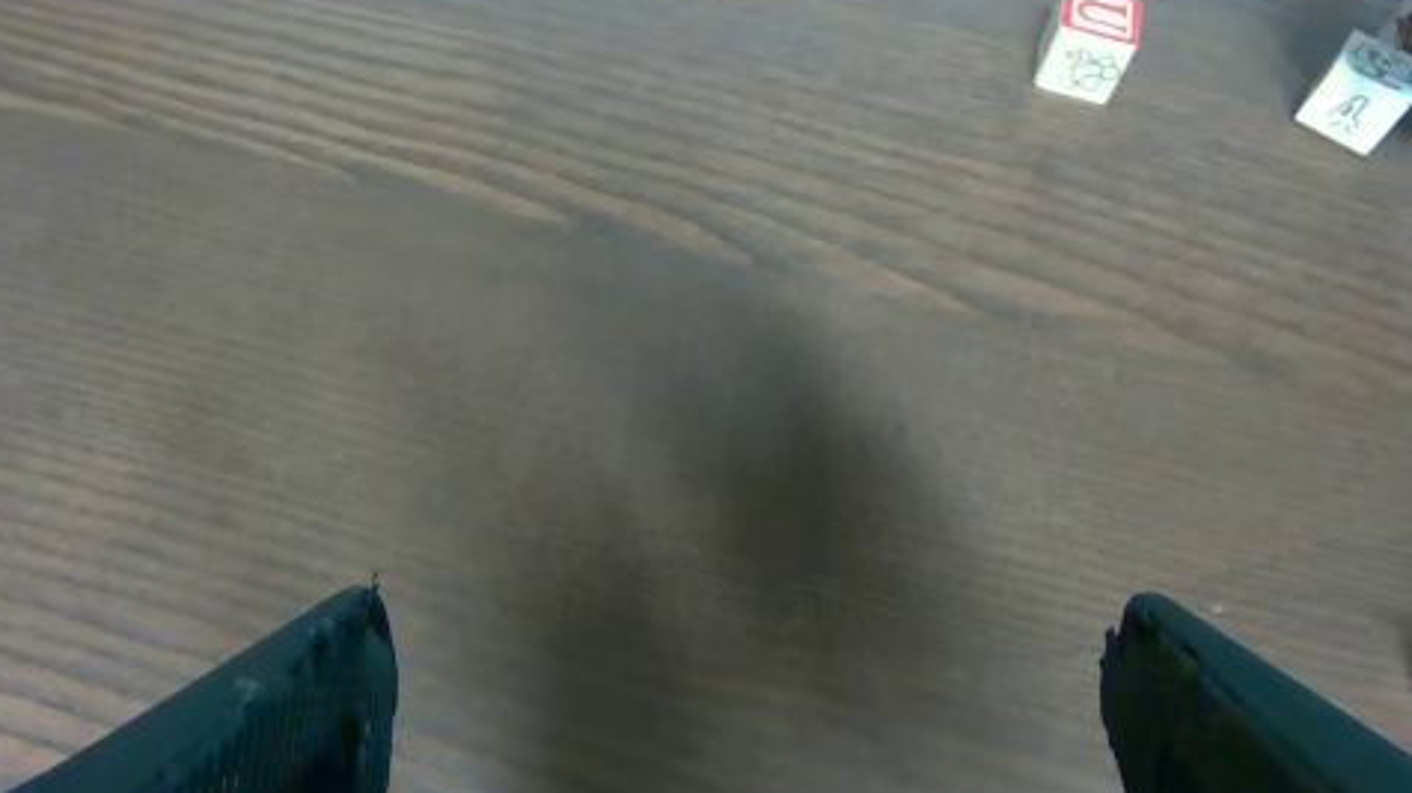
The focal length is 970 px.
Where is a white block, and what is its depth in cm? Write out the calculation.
Position in the image: (1357, 102)
Edges: (1334, 138), (1393, 49)
Apparent span = sqrt((1393 - 1334)**2 + (138 - 49)**2) = 107 px
True span ~ 3.9 cm
Depth = focal length * true span / apparent span = 970 * 3.9 / 107 = 35.4 cm
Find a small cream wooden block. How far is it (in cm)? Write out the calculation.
Position in the image: (1092, 31)
Edges: (1048, 33), (1131, 54)
Apparent span = sqrt((1131 - 1048)**2 + (54 - 33)**2) = 86 px
True span ~ 3.1 cm
Depth = focal length * true span / apparent span = 970 * 3.1 / 86 = 35.0 cm
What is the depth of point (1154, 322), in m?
0.318
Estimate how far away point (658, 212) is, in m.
0.321
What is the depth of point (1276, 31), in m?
0.417
